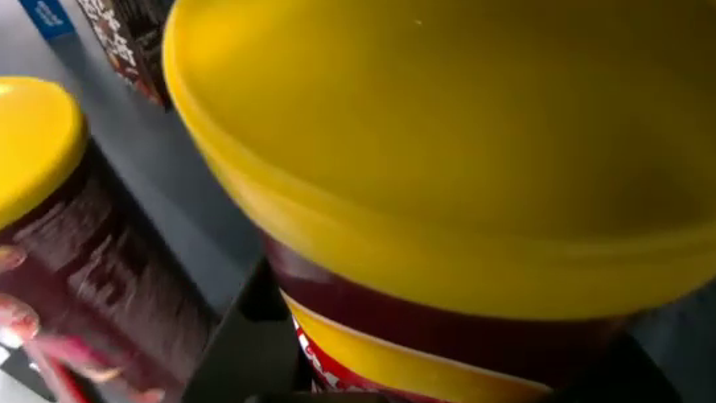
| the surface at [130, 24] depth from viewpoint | 41.2 cm. |
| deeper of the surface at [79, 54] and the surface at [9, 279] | The surface at [79, 54]. |
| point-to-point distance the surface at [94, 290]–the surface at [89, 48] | 53.1 cm. |
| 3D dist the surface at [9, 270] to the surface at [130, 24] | 35.2 cm. |
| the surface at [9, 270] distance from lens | 13.4 cm. |
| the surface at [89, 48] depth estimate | 56.7 cm. |
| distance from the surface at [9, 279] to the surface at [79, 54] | 53.3 cm. |
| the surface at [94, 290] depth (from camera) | 15.8 cm. |
